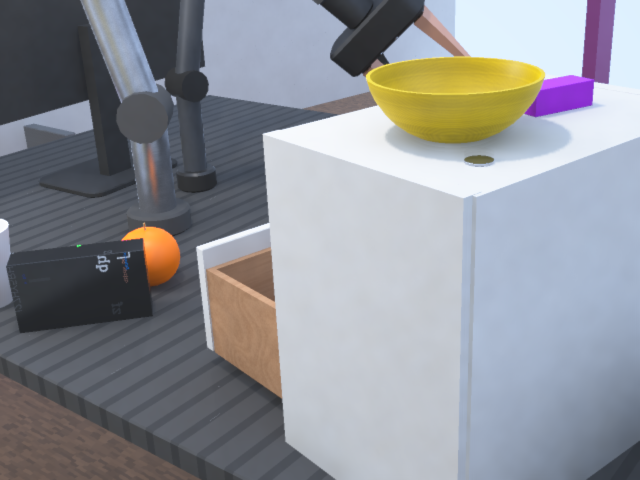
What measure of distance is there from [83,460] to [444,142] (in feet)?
5.997

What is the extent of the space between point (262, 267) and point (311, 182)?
0.295 meters

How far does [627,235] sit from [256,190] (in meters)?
0.888

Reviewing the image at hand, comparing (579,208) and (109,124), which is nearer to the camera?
(579,208)

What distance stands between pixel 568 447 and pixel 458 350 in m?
0.194

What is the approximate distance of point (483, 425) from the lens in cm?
61.2

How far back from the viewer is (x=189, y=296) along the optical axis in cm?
110.5

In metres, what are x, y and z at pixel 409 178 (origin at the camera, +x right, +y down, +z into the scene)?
(0.060, -0.041, 0.572)

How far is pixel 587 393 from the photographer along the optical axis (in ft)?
2.286

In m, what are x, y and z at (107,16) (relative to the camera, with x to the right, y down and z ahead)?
(-0.295, -0.311, 1.179)

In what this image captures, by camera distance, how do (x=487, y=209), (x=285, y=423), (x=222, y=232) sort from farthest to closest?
(x=222, y=232) > (x=285, y=423) > (x=487, y=209)

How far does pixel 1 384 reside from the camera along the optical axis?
8.402 feet

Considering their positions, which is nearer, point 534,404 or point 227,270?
point 534,404

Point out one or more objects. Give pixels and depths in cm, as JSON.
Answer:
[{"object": "coin", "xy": [479, 161], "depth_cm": 59.3}, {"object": "monitor", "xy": [74, 72], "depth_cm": 148.1}]

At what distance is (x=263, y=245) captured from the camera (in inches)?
36.95

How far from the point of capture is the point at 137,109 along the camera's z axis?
48.01 inches

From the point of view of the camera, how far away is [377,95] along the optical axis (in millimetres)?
634

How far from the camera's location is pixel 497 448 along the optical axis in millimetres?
633
